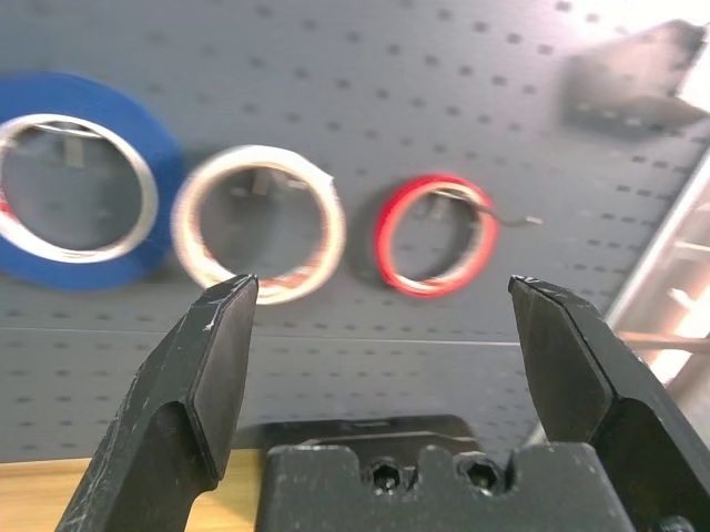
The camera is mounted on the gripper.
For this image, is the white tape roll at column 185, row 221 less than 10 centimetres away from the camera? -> Nope.
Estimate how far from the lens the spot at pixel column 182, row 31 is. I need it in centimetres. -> 22.2
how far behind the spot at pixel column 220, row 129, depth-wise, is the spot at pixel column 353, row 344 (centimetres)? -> 10.3
